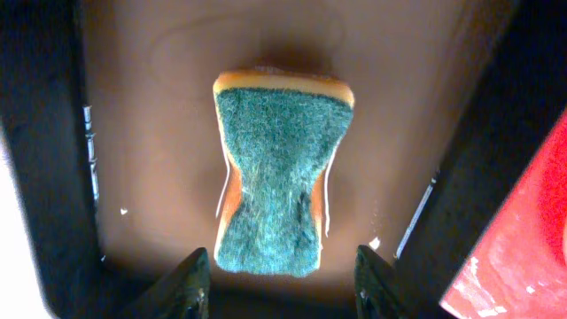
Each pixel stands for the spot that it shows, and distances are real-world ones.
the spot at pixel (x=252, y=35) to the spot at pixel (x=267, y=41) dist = 7 mm
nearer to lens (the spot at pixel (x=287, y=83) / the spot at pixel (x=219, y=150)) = The spot at pixel (x=287, y=83)
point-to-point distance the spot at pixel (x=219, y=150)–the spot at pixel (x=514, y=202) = 158 mm
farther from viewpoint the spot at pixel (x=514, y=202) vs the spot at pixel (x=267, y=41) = The spot at pixel (x=514, y=202)
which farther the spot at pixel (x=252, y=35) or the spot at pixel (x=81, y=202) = The spot at pixel (x=81, y=202)
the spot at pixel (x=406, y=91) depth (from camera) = 128 mm
